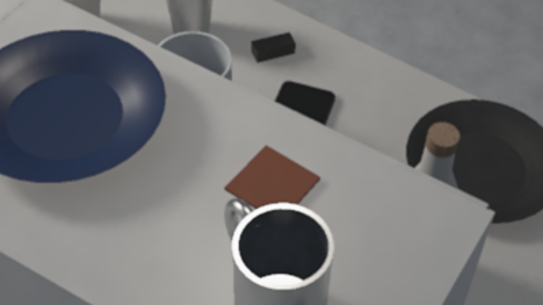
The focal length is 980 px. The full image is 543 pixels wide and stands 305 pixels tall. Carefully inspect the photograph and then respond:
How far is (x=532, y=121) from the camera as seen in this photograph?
3.982ft

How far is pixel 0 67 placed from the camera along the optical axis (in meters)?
0.859

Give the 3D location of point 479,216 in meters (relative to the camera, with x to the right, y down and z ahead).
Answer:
(0.169, 0.052, 0.788)

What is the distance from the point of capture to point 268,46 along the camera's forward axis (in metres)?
1.286

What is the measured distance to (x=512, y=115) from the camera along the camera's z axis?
1223 mm

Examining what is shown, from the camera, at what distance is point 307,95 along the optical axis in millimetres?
1251

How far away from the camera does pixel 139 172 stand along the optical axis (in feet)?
2.659

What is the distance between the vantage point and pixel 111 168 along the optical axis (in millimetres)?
786

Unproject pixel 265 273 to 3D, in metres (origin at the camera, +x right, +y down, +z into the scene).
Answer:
(-0.004, 0.090, 0.740)

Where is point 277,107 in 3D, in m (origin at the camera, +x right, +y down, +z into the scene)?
(0.006, -0.040, 0.867)

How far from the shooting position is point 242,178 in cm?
80.4

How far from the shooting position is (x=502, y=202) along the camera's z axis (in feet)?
3.787
